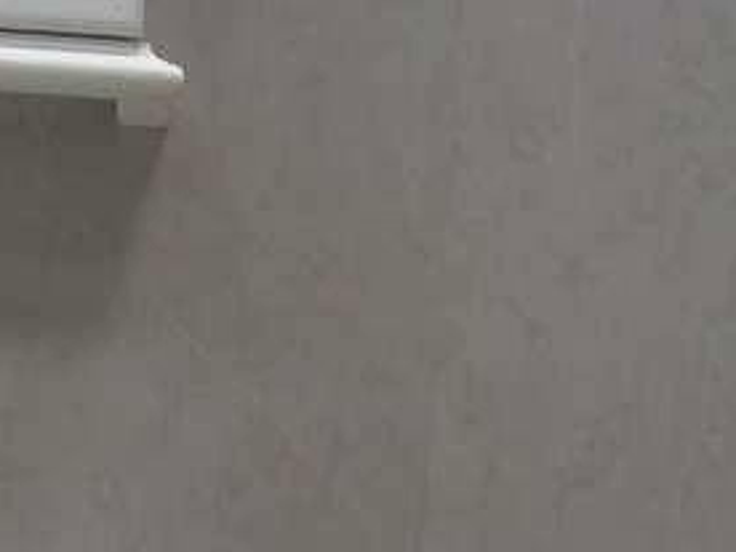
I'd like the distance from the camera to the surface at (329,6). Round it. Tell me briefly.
Its depth is about 0.60 meters.

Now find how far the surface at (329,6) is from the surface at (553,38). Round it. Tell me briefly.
They're about 0.13 meters apart.

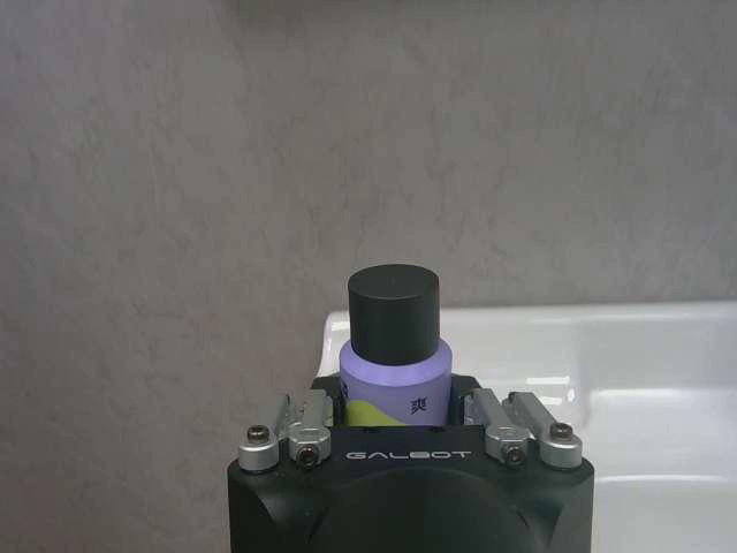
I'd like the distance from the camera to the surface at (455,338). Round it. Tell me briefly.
Its depth is about 0.38 meters.

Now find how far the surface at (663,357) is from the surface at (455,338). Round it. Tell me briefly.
They're about 0.17 meters apart.

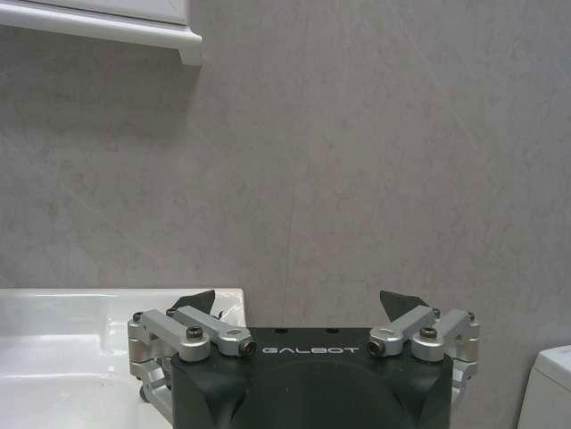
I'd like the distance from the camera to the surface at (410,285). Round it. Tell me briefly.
Its depth is about 0.68 meters.

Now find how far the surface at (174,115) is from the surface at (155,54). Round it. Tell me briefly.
They're about 0.09 meters apart.

